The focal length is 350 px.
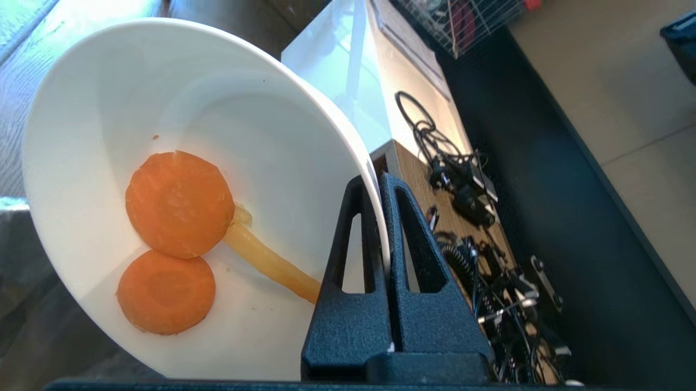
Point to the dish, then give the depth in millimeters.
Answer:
[190,136], 150 millimeters

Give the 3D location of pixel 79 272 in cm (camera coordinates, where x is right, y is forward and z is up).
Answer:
(-10.5, 13.5, -2.9)

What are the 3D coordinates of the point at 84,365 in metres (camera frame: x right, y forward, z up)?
(-0.236, 0.308, -0.149)

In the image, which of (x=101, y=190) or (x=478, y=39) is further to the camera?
(x=478, y=39)

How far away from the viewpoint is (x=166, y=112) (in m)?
0.139

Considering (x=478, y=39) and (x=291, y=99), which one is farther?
(x=478, y=39)

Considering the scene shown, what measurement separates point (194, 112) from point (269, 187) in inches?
1.71

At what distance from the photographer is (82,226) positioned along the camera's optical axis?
136 millimetres

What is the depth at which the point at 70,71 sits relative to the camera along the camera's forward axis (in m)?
0.105

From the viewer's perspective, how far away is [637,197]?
2.156ft

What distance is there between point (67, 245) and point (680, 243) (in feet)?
2.685

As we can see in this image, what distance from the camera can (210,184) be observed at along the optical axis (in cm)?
15.2

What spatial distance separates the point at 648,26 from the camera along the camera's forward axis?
737mm

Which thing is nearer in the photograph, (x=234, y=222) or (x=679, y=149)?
(x=234, y=222)

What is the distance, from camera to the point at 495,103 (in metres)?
0.970

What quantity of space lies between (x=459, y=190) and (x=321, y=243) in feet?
1.580

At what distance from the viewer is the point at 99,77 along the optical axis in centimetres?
11.2

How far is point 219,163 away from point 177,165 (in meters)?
0.017
